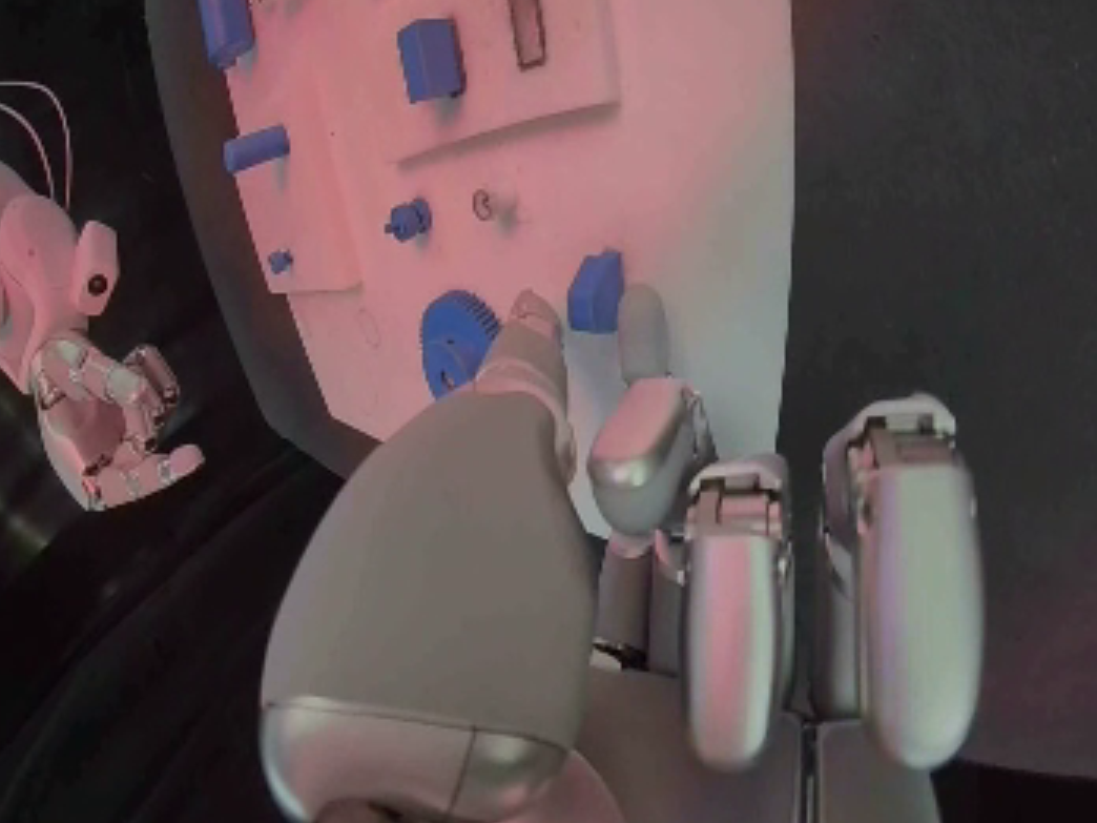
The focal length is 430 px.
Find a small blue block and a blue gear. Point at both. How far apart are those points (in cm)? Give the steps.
Small blue block: pixel (597, 291), depth ≈ 13.5 cm
Blue gear: pixel (458, 329), depth ≈ 19.4 cm
Difference across the image ≈ 6.1 cm
Depth difference = 19.4 − 13.5 = 5.9 cm
Total distance = √(difference across the image² + depth difference²) = √(6.1² + 5.9²) = 8.5 cm
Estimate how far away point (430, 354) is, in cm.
20.5
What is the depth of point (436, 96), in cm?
13.0
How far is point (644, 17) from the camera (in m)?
0.105
